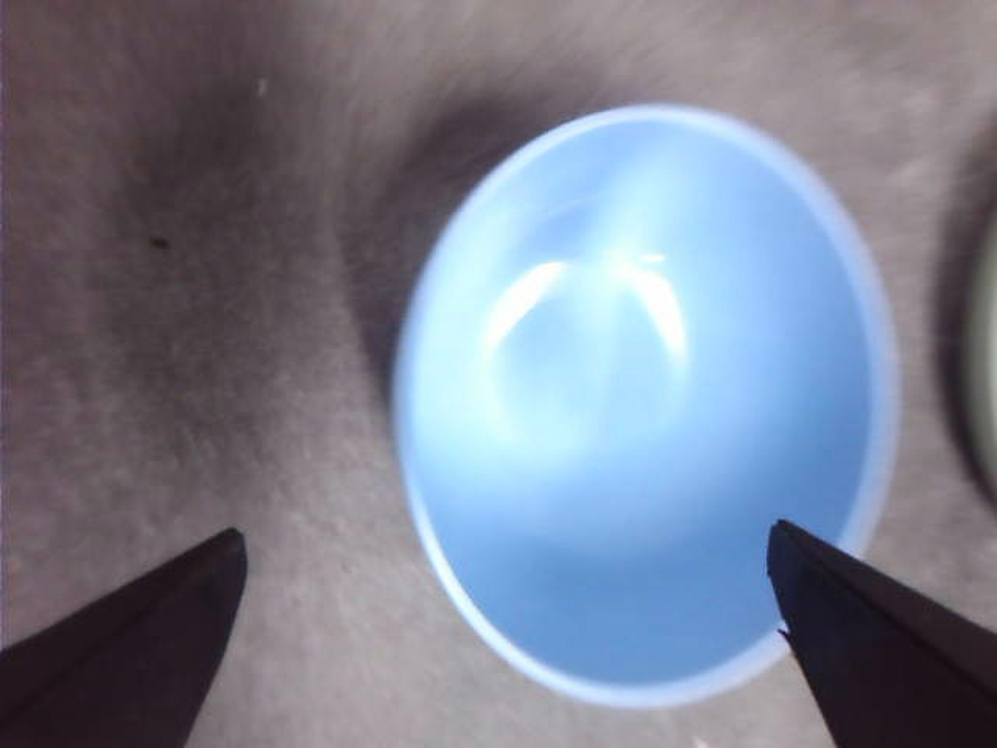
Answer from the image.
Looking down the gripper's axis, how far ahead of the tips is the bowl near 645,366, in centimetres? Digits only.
10.4
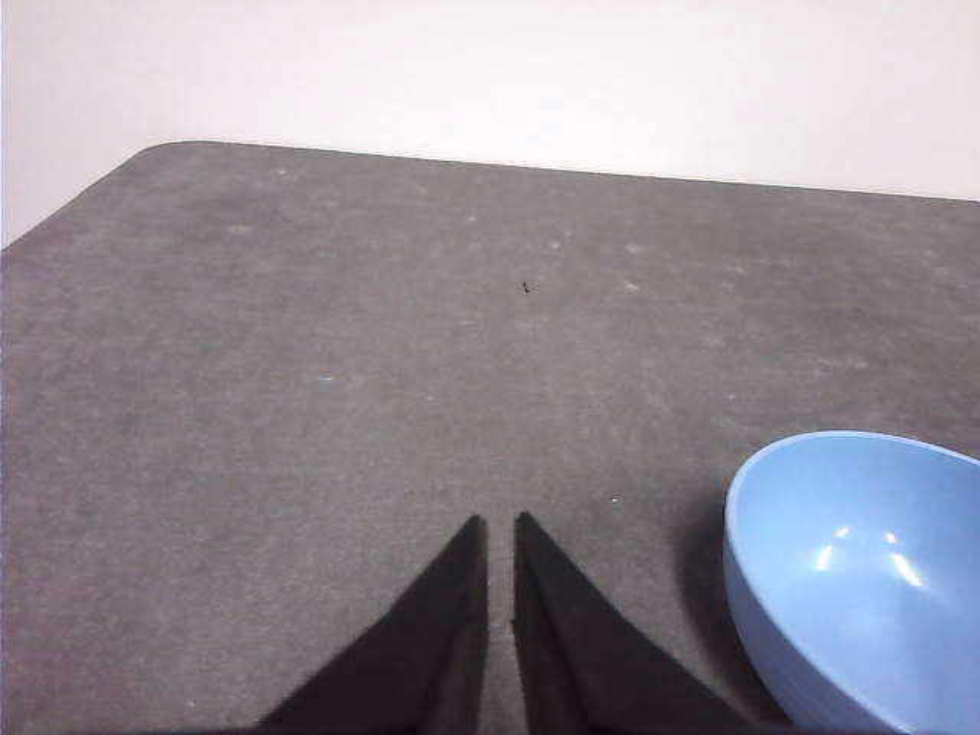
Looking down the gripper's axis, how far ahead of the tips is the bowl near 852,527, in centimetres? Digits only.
12.8
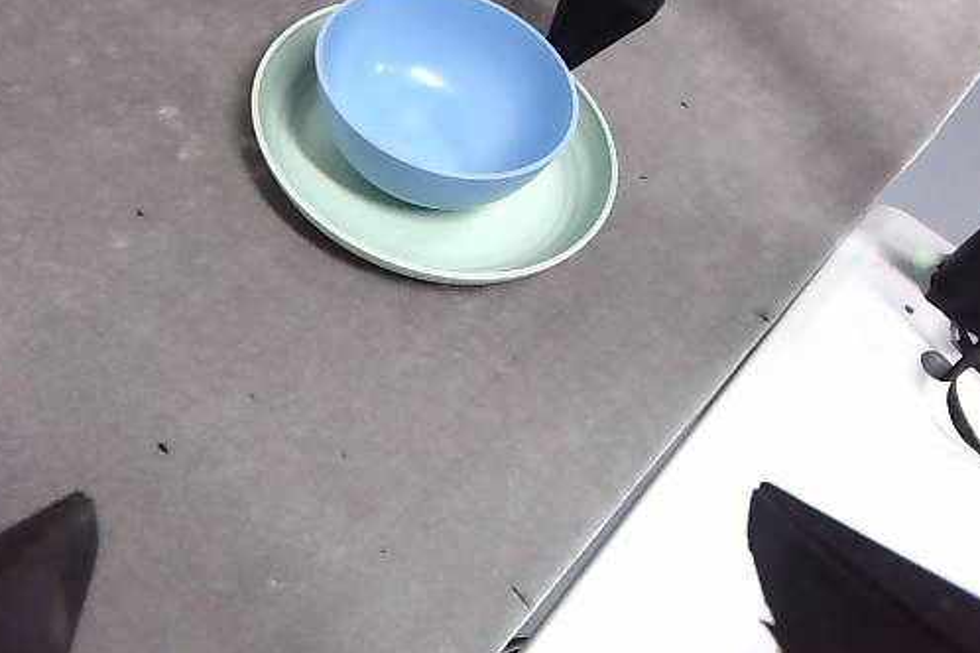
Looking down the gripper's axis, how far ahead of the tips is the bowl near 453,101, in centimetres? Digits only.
41.6
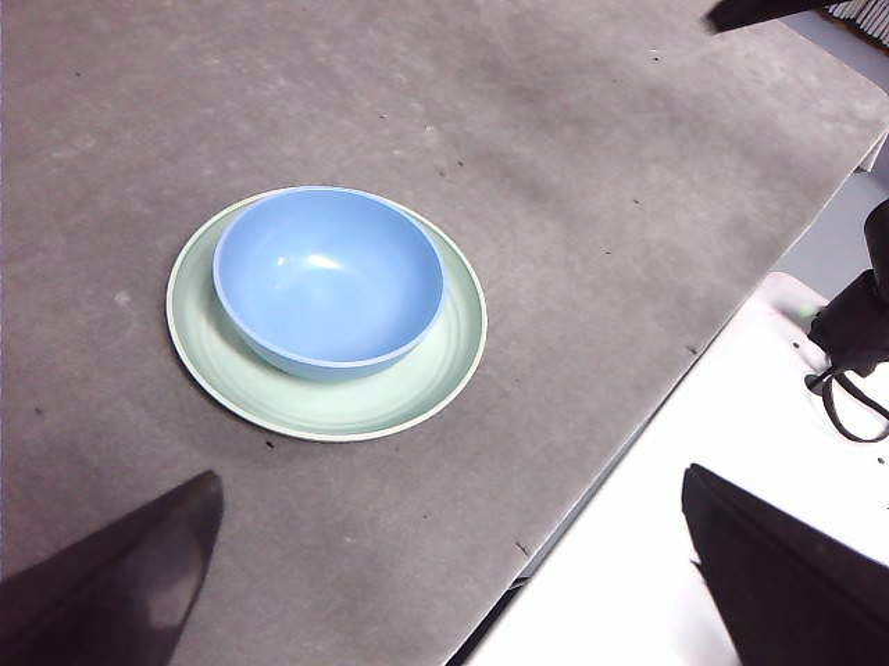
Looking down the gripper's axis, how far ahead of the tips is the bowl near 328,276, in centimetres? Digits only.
32.2
